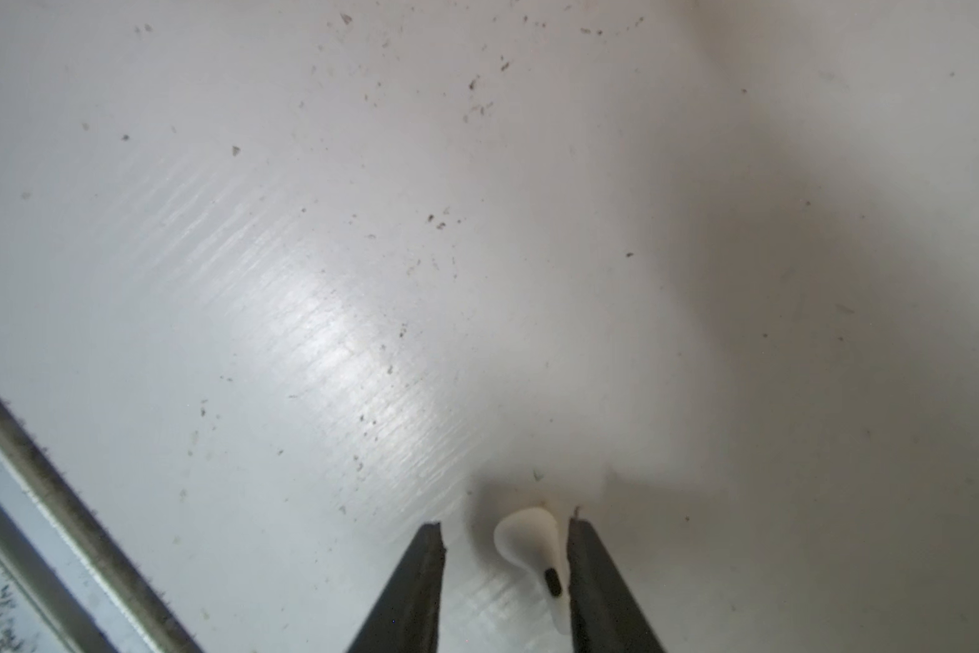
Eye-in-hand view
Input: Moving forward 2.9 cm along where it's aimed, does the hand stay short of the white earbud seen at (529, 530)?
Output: No
